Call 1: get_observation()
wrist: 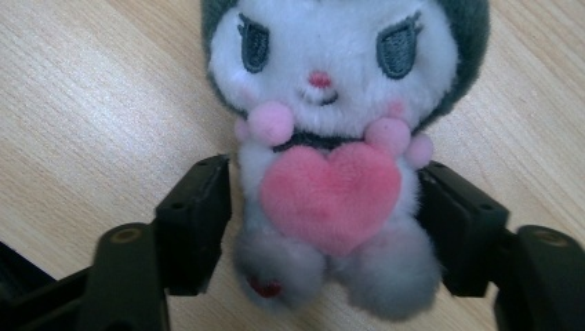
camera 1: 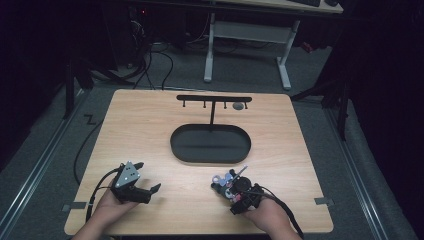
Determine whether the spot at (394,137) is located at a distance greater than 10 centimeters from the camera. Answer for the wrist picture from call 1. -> no
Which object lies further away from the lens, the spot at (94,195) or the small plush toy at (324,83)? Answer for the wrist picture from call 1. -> the spot at (94,195)
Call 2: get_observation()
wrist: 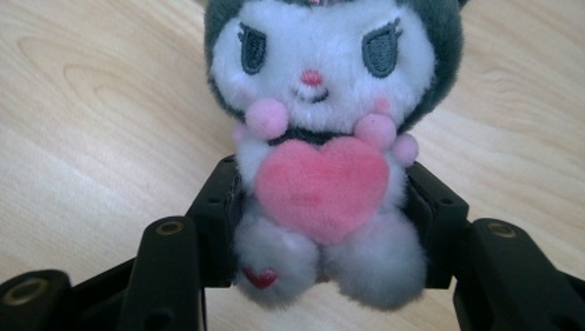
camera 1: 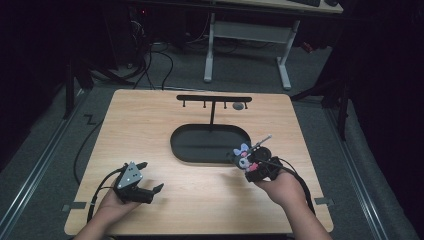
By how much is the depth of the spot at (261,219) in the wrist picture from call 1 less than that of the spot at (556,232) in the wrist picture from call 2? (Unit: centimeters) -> 13.2 centimeters
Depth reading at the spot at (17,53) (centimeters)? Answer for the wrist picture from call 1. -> 10.1 centimeters
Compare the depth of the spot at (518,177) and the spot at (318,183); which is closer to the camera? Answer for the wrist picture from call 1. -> the spot at (318,183)
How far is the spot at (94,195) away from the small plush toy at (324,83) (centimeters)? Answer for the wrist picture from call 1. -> 9.5 centimeters
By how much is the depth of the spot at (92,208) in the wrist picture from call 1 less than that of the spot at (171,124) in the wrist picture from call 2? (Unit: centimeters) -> 7.2 centimeters
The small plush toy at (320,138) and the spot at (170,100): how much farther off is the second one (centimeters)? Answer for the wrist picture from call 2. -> 11.5 centimeters
